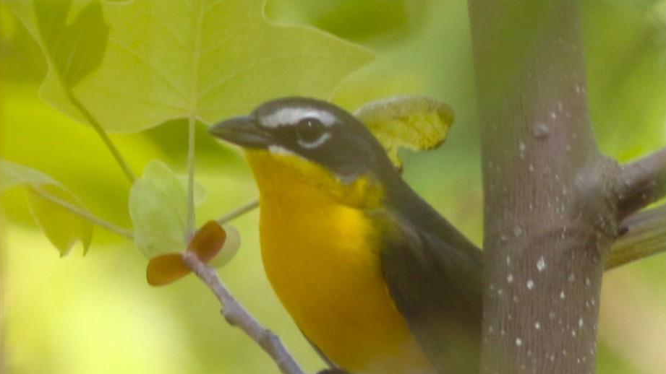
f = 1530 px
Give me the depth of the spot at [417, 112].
0.379 m
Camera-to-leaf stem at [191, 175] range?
0.363 m
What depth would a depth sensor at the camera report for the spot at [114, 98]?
0.371 m
